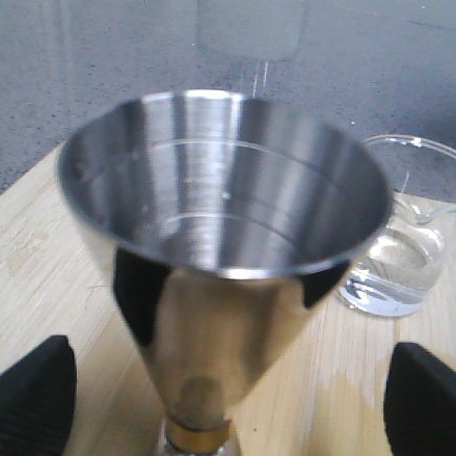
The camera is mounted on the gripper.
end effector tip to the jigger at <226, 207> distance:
43 millimetres
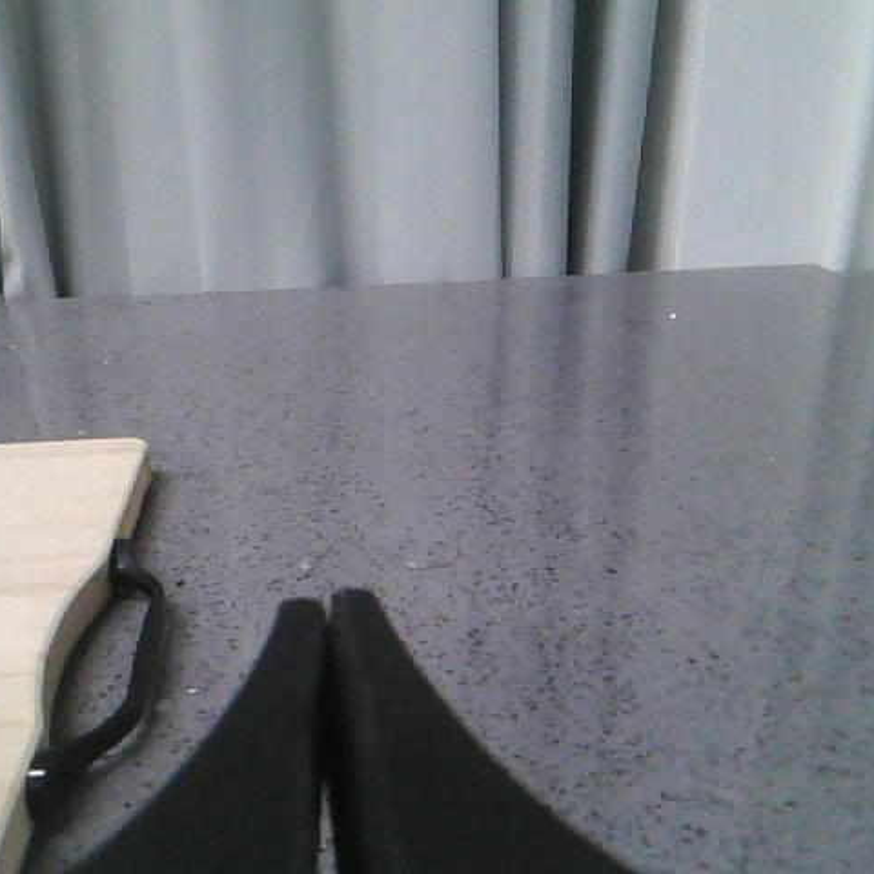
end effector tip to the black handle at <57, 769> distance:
128 millimetres
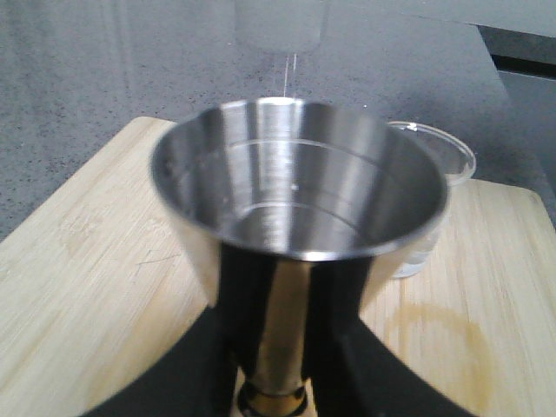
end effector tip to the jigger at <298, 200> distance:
40 millimetres
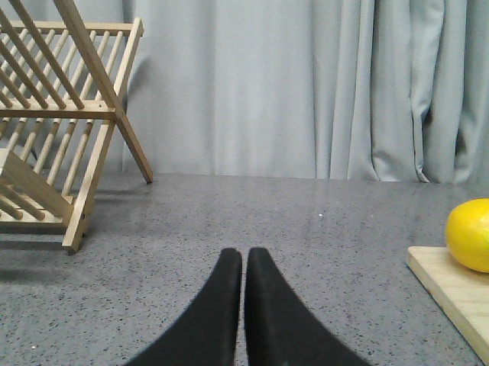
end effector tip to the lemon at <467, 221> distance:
278 millimetres
